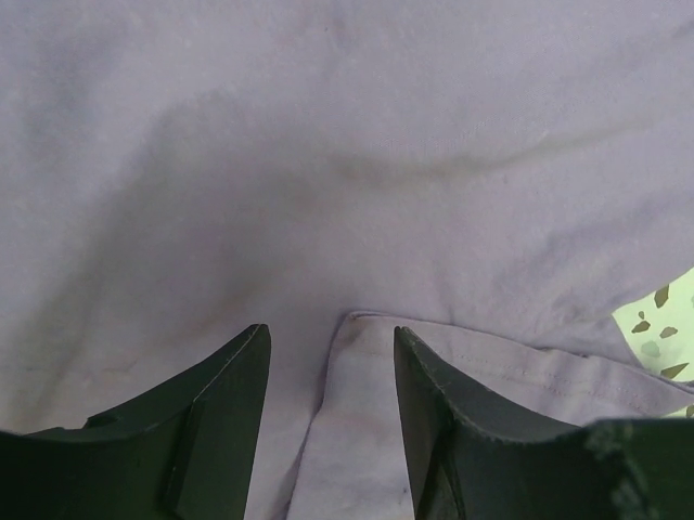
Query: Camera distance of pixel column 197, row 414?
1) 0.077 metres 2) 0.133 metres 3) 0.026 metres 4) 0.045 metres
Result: 1
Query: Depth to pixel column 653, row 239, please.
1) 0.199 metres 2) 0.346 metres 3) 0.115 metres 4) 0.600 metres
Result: 1
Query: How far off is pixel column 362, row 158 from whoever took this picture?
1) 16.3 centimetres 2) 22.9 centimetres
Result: 1
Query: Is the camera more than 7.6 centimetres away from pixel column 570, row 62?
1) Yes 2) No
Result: 1
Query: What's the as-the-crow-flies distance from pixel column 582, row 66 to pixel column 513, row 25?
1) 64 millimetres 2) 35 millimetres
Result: 2
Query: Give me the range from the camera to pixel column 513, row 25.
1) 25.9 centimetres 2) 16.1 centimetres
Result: 2
